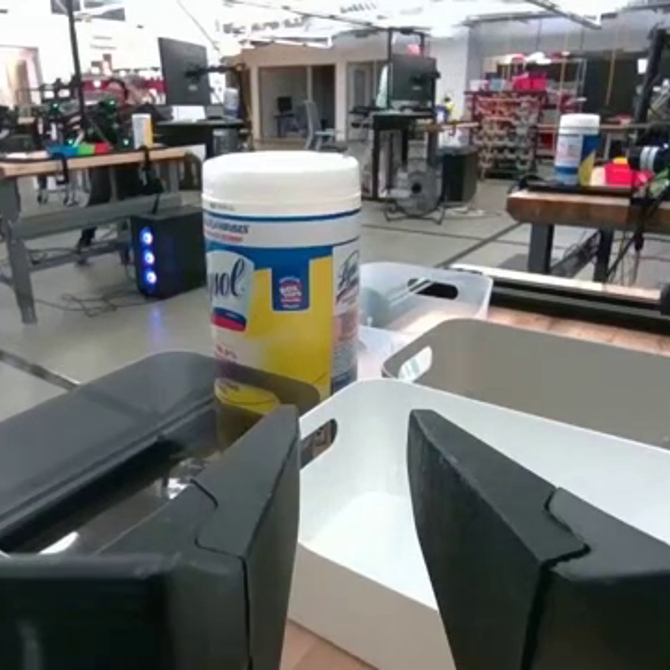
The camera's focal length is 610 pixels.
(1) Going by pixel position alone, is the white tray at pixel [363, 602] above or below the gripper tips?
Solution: below
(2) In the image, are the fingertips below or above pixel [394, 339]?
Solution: below
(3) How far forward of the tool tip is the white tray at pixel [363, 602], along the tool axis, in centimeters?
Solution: 11.2 cm
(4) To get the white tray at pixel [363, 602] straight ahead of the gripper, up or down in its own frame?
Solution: down
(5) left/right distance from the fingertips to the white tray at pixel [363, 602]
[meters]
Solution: 0.014 m to the right
